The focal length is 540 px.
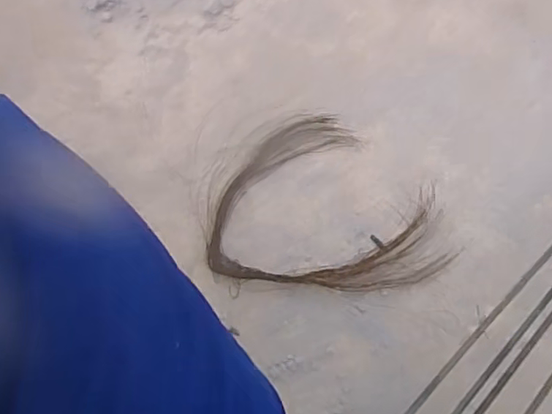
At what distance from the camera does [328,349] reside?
914 millimetres

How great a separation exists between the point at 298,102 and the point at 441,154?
325 mm

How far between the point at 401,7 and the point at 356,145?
0.493m

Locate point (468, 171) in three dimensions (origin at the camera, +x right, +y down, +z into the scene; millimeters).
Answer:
(391, -72, 1105)

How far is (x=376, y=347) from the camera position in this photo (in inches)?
36.17

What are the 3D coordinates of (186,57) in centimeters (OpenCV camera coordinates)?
(-20.2, -33.9, 121.4)

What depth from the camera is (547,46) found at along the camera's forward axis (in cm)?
129.0

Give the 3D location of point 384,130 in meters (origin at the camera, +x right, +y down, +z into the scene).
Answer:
(0.232, -0.164, 1.161)

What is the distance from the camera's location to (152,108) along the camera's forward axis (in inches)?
44.68

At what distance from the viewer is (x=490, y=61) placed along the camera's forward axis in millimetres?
1274

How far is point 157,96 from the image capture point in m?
1.154

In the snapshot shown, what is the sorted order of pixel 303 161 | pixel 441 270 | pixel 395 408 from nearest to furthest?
pixel 395 408, pixel 441 270, pixel 303 161

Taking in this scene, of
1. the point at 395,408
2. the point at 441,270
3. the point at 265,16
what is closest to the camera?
the point at 395,408

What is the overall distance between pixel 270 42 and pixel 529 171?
650 mm

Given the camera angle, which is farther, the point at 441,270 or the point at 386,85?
the point at 386,85

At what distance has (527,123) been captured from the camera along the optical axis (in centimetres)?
116.0

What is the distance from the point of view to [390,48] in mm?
1315

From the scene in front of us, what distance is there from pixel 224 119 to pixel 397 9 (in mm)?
593

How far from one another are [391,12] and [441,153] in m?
0.473

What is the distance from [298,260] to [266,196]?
147 millimetres

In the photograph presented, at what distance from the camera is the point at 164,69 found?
3.919 ft

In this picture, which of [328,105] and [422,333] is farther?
[328,105]

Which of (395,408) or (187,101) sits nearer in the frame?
(395,408)
